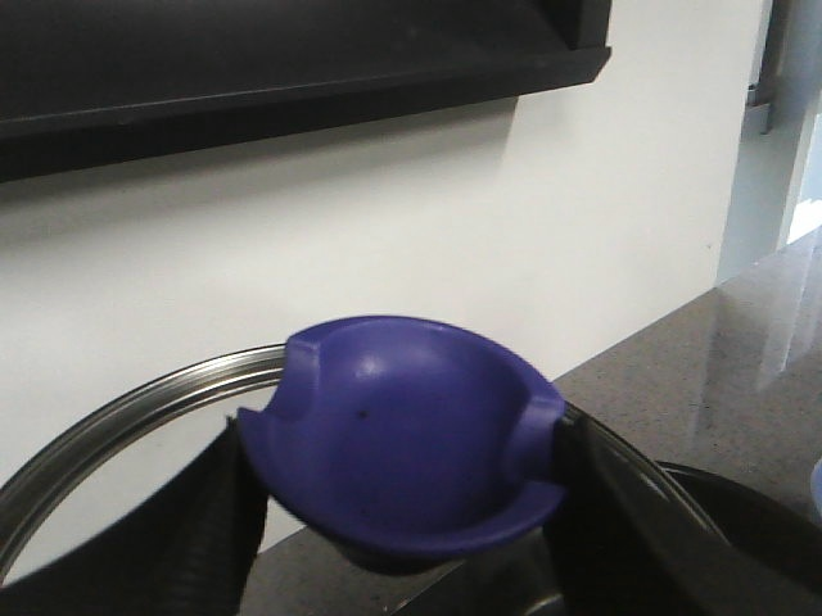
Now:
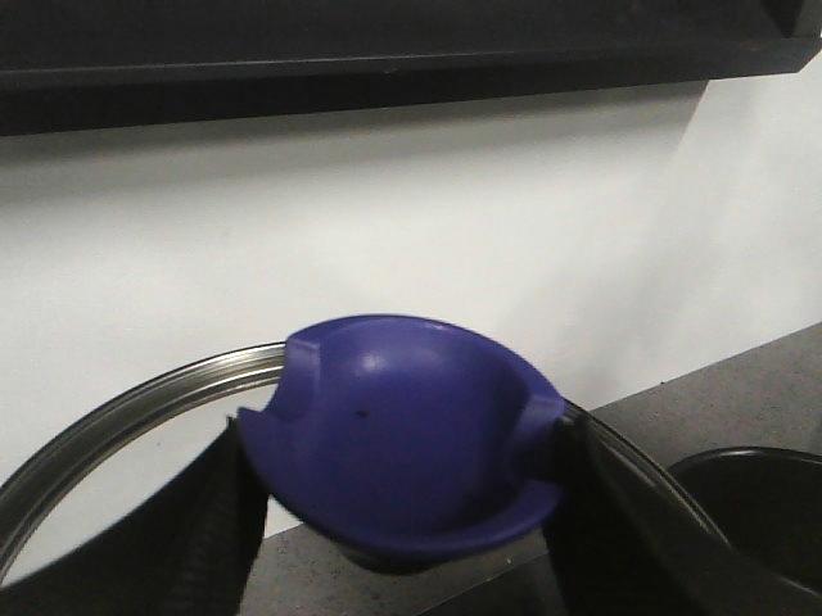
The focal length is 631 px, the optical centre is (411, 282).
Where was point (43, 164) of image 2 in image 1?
out of view
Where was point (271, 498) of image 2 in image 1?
on the gripper
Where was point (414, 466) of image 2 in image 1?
moved
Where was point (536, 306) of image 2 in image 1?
hidden
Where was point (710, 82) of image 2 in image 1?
[520, 98]
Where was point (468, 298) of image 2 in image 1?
hidden
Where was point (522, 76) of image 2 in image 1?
[299, 113]
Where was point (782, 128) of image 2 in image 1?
[600, 134]
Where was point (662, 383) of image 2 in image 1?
hidden
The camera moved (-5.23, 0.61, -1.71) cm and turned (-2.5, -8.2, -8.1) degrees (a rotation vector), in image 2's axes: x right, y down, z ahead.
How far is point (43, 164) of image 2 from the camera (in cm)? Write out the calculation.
In image 1: out of view, so can't triangulate
Depth by eye ≈ 28.4 cm
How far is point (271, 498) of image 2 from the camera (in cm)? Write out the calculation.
In image 1: it moves with the camera, so can't triangulate
Depth by eye ≈ 9.4 cm
